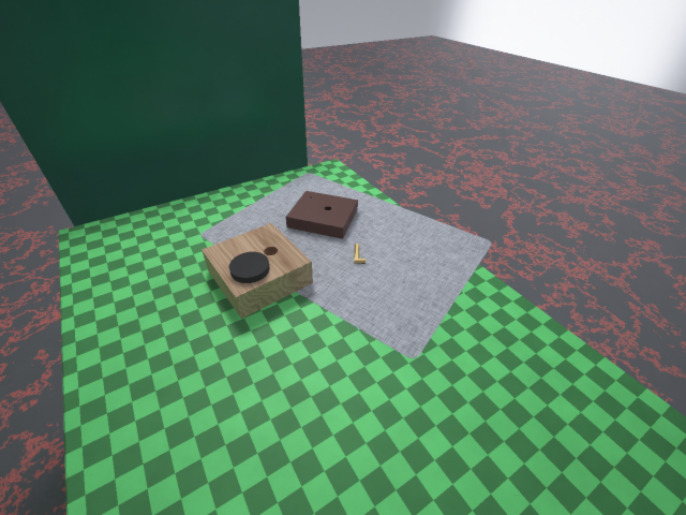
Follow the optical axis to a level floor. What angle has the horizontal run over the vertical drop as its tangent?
about 49°
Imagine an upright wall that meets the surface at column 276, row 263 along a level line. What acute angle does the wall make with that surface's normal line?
about 1°
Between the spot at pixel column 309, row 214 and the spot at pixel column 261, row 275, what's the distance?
about 193 millimeters
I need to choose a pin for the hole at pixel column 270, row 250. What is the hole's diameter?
about 21 millimeters
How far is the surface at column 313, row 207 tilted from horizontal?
about 0°
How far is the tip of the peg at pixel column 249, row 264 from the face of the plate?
about 10 millimeters
